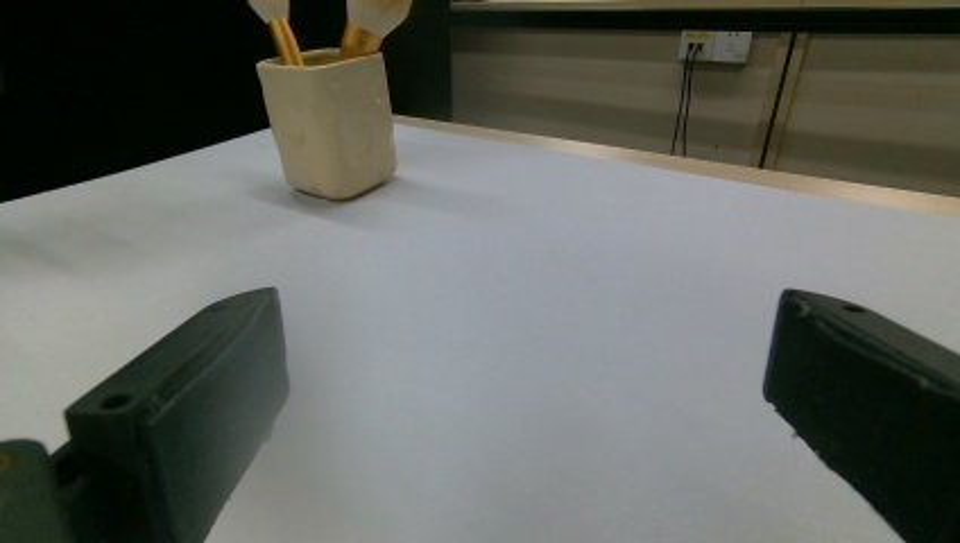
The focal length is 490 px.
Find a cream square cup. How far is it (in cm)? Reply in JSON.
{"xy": [329, 96], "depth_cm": 36.6}
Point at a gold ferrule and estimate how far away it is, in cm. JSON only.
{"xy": [361, 41], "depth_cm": 38.6}
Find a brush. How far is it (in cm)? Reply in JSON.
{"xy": [281, 28], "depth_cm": 38.0}
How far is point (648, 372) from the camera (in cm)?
22.5
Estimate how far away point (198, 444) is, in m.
0.06
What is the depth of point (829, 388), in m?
0.08
